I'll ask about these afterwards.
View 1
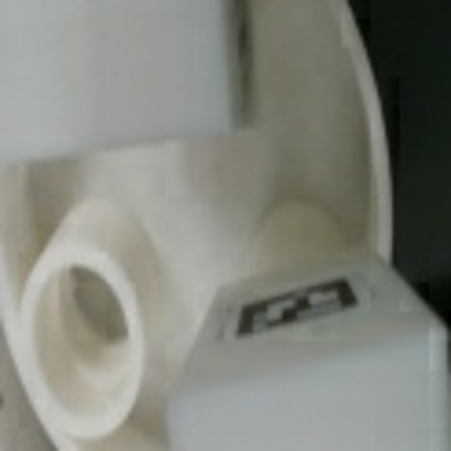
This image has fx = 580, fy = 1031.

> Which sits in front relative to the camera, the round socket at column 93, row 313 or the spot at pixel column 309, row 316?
Should be the spot at pixel column 309, row 316.
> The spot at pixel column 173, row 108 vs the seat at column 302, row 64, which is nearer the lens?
The spot at pixel column 173, row 108 is closer to the camera.
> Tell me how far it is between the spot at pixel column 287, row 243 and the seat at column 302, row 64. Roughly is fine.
Approximately 3 cm.
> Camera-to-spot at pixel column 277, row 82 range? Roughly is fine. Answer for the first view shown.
Its depth is about 16 cm.
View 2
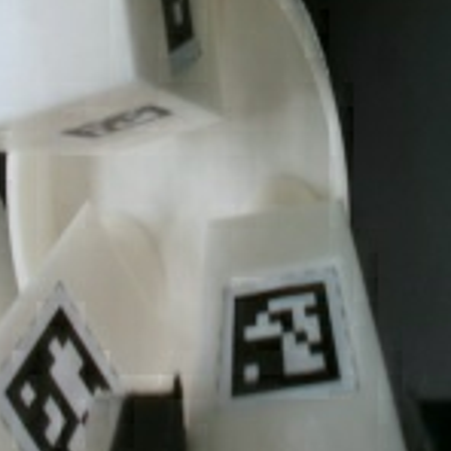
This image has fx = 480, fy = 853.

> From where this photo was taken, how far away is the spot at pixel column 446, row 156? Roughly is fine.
I'd estimate 16 cm.
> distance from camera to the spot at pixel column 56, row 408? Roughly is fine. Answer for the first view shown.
It's about 16 cm away.
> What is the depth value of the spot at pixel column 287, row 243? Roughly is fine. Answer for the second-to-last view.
About 16 cm from the camera.
